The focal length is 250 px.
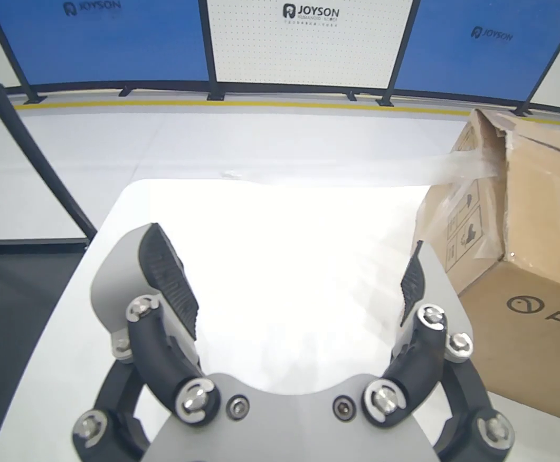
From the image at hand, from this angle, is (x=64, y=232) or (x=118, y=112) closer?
(x=64, y=232)

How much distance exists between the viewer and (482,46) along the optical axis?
1884 millimetres

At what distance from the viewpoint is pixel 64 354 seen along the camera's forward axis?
0.788 ft

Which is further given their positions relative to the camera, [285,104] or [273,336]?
[285,104]

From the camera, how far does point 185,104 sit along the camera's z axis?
6.622 feet

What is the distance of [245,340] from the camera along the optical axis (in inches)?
9.95

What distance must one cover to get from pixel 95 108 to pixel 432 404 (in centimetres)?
256.3

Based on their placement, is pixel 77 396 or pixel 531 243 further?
pixel 77 396

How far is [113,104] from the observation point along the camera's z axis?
197.3 cm

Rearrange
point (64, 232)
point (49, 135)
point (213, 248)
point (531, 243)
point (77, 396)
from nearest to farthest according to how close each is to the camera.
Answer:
point (531, 243), point (77, 396), point (213, 248), point (64, 232), point (49, 135)

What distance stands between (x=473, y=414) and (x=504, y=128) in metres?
0.201

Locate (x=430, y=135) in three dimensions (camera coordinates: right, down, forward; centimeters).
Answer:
(117.9, -74.8, 189.1)

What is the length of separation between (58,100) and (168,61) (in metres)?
0.985

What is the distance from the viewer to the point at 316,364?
0.239 metres

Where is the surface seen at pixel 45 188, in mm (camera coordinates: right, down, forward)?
(-1210, -218, 1285)

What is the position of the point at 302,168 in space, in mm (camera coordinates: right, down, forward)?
(141, -383, 1537)

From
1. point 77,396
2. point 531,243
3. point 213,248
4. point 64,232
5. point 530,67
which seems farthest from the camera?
point 530,67

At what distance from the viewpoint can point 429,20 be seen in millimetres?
1761

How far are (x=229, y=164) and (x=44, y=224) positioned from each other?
94.1 cm

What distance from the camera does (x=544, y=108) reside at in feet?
7.523

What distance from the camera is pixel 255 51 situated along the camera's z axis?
1.897 metres

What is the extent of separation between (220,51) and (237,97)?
1.146 feet

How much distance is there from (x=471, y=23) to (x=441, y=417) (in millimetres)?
2737
